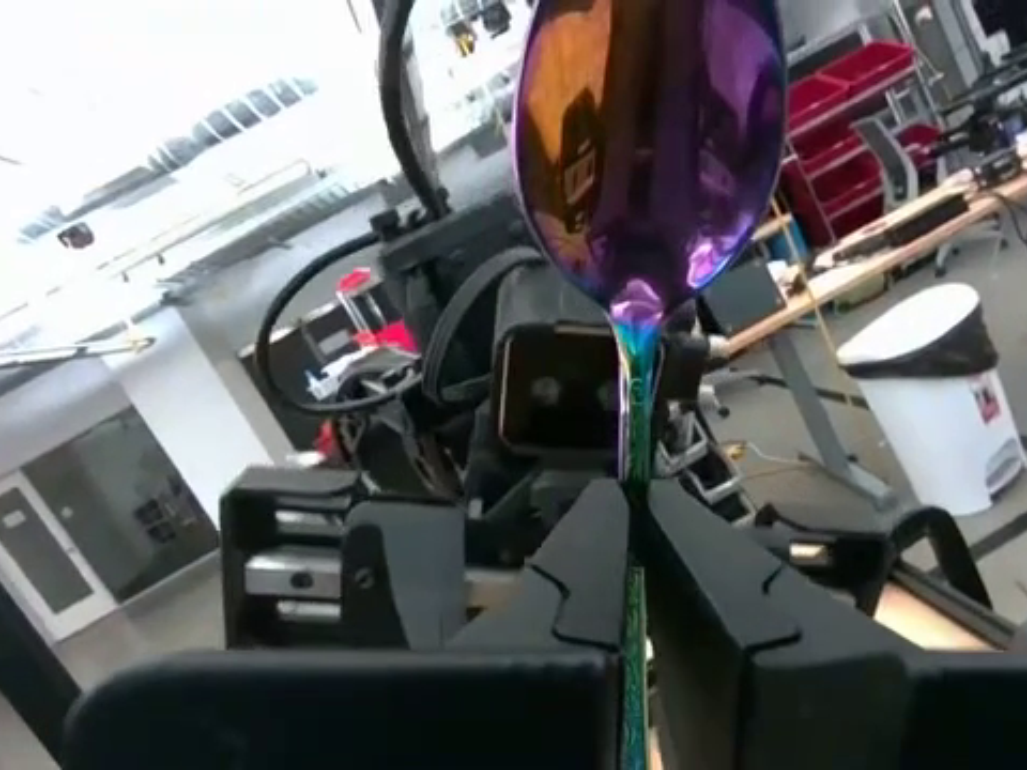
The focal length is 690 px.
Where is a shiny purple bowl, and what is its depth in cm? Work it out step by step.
Location: (645, 150)
Opposite edges: (516, 178), (775, 178)
Apparent span = 775 - 516 = 259 px
Real span ≈ 3.5 cm
Depth = focal length × real span / apparent span = 690 × 3.5 / 259 = 9.3 cm
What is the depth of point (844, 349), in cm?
215.4
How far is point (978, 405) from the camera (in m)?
2.041
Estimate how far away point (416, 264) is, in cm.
24.2
